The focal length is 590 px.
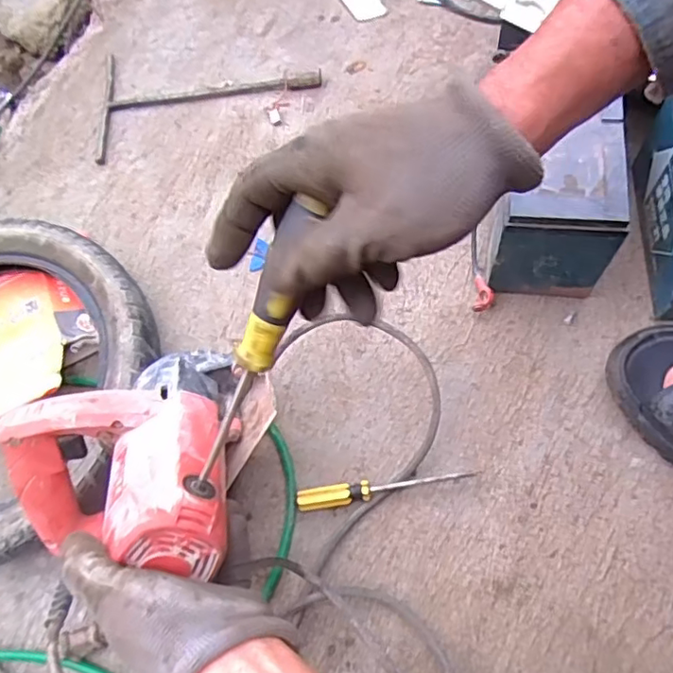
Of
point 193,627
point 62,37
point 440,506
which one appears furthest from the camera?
point 62,37

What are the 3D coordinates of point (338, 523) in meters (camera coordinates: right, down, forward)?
(0.002, 0.168, 0.527)

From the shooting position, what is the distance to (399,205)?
0.807 ft

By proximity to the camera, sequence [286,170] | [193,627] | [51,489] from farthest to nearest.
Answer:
[51,489], [193,627], [286,170]

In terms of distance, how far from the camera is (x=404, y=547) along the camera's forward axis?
51.1 cm

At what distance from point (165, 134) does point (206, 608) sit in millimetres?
584

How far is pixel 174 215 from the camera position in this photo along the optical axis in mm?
682

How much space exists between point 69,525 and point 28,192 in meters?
0.439

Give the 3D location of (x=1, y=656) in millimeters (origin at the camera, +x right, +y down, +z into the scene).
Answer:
(-292, 279, 511)

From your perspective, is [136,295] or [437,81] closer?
[136,295]

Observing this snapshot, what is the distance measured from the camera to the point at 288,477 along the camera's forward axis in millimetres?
546

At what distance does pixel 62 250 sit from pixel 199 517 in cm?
36.1

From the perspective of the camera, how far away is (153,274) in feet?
2.125

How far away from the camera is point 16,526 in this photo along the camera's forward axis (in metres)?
0.501

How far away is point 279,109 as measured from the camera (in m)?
0.724

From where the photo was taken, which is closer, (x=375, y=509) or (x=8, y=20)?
(x=375, y=509)

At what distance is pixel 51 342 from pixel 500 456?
0.442 metres

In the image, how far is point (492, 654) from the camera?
474 mm

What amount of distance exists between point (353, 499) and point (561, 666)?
0.688 feet

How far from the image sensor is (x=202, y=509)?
355mm

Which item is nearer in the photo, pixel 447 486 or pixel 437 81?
pixel 447 486

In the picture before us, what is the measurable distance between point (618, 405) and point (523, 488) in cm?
11.5

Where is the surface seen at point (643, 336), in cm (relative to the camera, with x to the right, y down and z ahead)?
(27.5, 0.1, 52.7)
